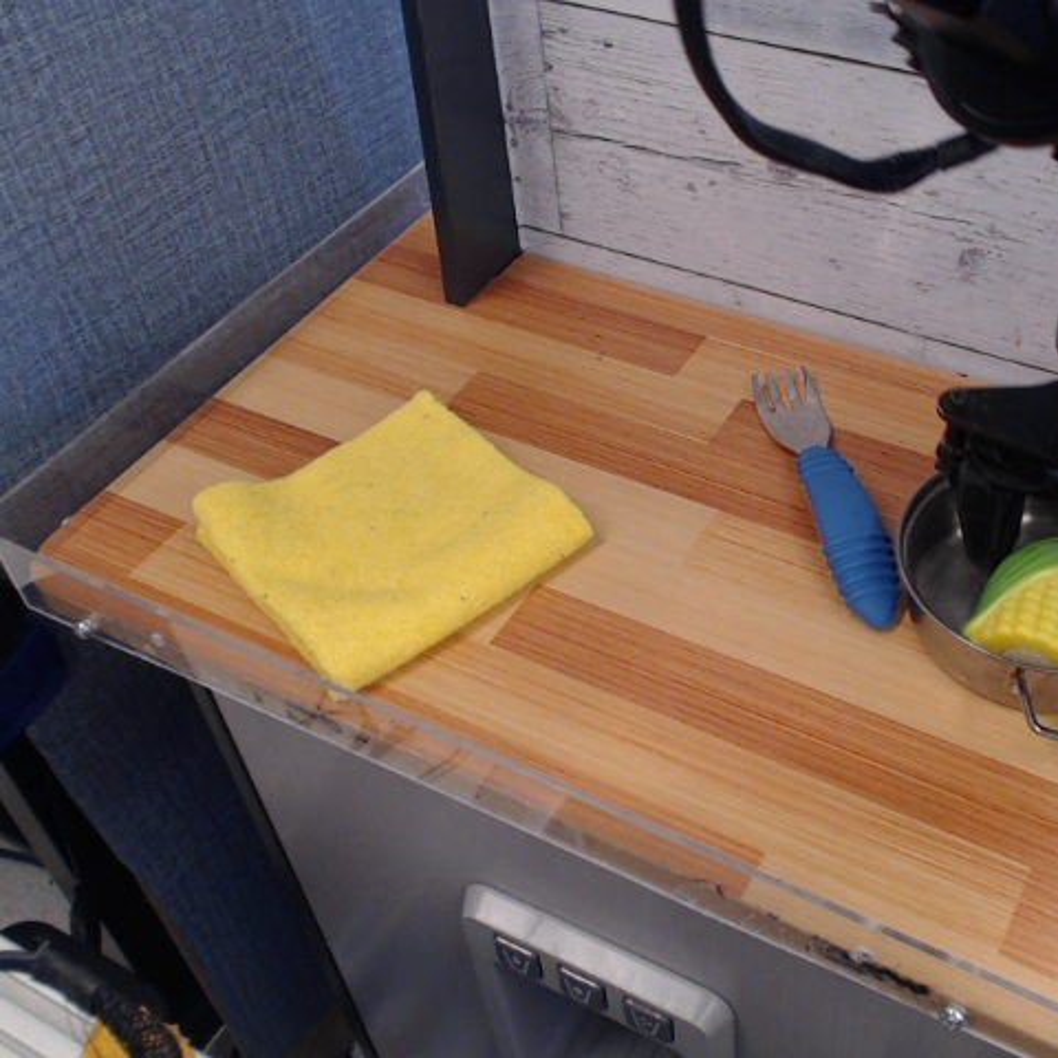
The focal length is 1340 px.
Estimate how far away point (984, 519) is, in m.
0.419
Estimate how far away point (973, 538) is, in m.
0.430
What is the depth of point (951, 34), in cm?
21.5
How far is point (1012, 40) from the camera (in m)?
0.213
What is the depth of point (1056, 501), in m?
0.413
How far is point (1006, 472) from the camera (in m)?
0.411
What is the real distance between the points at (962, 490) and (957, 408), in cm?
2.6
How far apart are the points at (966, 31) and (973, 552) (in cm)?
24.5
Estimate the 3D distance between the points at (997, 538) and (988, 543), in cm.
0.5
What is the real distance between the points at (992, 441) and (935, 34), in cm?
20.1
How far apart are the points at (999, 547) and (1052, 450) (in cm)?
5.3
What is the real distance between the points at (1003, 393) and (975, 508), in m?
0.037
